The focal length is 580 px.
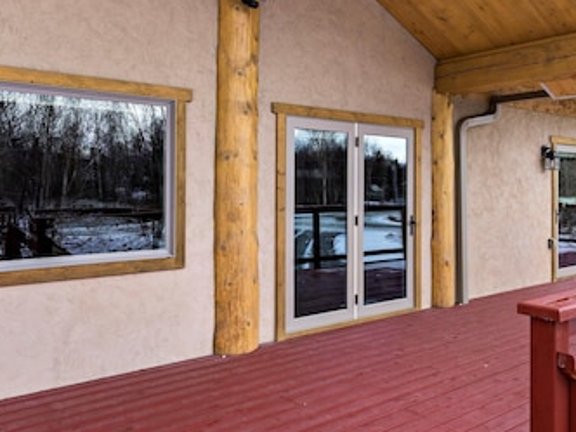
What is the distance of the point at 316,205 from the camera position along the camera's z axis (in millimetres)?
5045

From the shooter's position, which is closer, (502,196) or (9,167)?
(9,167)

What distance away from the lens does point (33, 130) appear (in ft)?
12.1

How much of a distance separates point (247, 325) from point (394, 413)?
4.74 feet

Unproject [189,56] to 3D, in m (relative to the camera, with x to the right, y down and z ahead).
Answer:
(-0.71, -1.17, 4.20)

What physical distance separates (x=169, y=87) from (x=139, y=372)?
1965 millimetres

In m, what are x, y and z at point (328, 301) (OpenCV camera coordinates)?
(0.36, 0.73, 5.19)

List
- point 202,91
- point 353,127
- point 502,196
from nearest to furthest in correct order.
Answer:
1. point 202,91
2. point 353,127
3. point 502,196

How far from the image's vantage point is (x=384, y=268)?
5630 mm

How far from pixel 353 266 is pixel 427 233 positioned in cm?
107

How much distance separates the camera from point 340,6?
5.11 meters

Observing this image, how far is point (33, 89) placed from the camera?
362 centimetres

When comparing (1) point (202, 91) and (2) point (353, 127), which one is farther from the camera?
(2) point (353, 127)

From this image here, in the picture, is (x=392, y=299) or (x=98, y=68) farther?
(x=392, y=299)

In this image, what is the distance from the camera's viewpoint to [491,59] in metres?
5.33

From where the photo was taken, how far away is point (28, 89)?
361 centimetres

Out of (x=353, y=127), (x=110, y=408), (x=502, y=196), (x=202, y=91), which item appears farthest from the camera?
(x=502, y=196)

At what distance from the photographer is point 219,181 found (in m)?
4.36

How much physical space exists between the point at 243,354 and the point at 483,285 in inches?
136

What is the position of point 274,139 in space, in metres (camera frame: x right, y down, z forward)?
(-0.10, -0.63, 4.71)

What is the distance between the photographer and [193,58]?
4221 mm

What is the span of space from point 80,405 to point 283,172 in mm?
2235

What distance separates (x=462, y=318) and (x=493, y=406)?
222 centimetres
